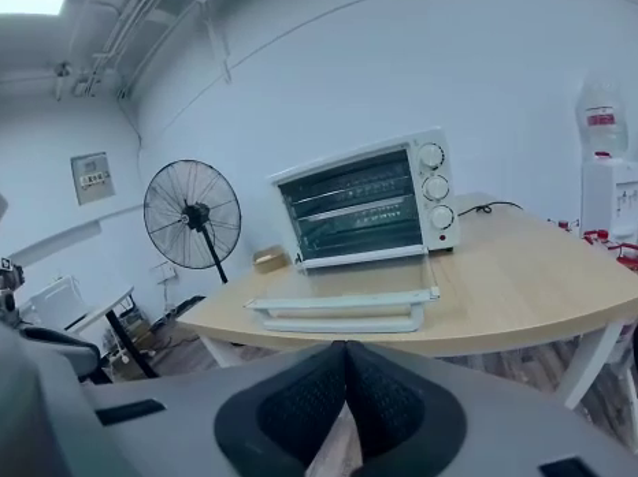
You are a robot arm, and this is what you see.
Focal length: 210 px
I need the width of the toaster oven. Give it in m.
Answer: 0.247 m
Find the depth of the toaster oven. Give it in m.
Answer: 0.476 m or so.
